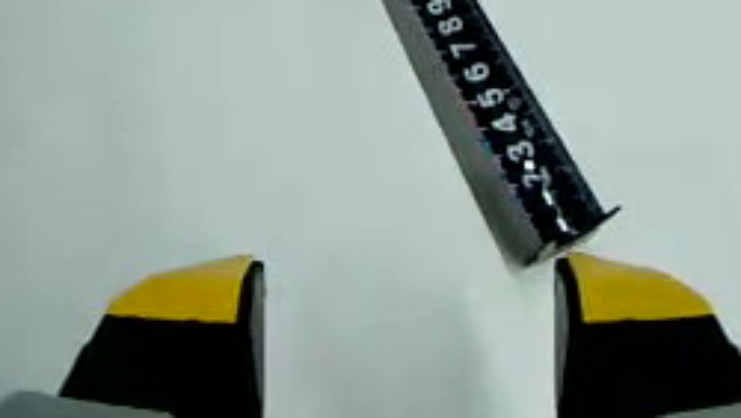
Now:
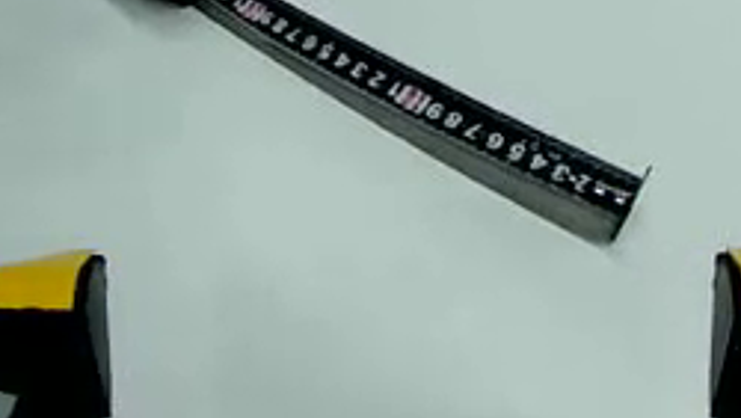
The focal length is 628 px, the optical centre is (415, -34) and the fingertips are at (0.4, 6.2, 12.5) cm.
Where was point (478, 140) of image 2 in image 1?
[459, 63]
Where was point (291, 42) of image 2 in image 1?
out of view
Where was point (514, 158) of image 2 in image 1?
[482, 104]
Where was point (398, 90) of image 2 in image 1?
out of view
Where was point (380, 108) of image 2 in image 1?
out of view
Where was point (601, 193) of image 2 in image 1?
[549, 203]
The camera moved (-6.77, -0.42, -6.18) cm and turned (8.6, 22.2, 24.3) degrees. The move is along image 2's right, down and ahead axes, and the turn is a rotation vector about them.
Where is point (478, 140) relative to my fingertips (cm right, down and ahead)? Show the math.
In image 1: (459, 63)
Lens distortion: small
Without the rotation = (459, 63) rotated by (-8.6, -22.2, -24.3) degrees = (274, 191)
Shift in x = 274 - 478 = -204 px
Pixels from centre = 274 - 415 = -141 px
Depth = (focal length · move right - pixels from centre · move ahead) / shift = (628 · (-6.77) - (-141) · (-6.18)) / (-204) = (-4251.56 - 871.38) / (-204) = -5122.94 / (-204) = 25.1 cm
Right of the camera ≈ 2.6 cm
Down from the camera ≈ 7.2 cm
Offset = (right, down, depth) - fingertips = (2.6, 7.2, 25.1) - (0.4, 6.2, 12.5) = (2.2, 1.0, 12.6) cm
Is that point where the fingertips would close? no
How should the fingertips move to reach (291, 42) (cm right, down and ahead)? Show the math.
In image 1: out of view, so can't triangulate
Estimated depth ≈ 29.3 cm
Right of the camera = (x - centre x) · depth / focal length = (291 - 415) · 29.3 / 628 = -5.8 cm
Down from the camera = (y - centre y) · depth / focal length = (42 - (-34)) · 29.3 / 628 = 3.5 cm
Offset = (right, down, depth) - fingertips = (-5.8, 3.5, 29.3) - (0.4, 6.2, 12.5) = (-6.2, -2.7, 16.8) cm
Is that point where the fingertips would close? no
